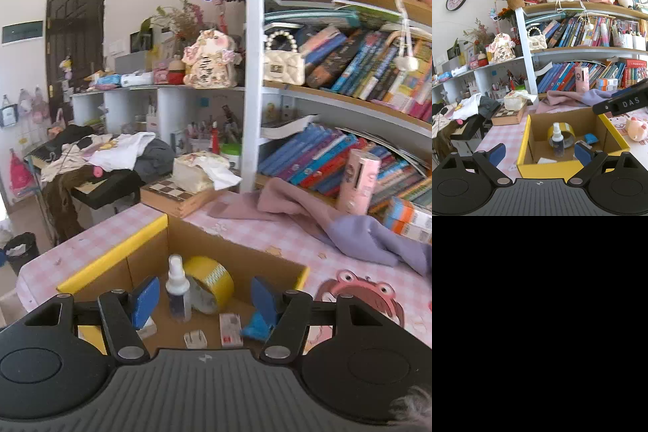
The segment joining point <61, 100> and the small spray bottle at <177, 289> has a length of 2316 mm.
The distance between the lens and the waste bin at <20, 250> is 1086 mm.
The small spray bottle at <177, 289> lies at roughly 315 mm from the camera.
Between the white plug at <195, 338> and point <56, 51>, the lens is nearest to the white plug at <195, 338>.
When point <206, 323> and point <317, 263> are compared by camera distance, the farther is point <317, 263>.
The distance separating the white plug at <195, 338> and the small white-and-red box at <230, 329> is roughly 56 mm.
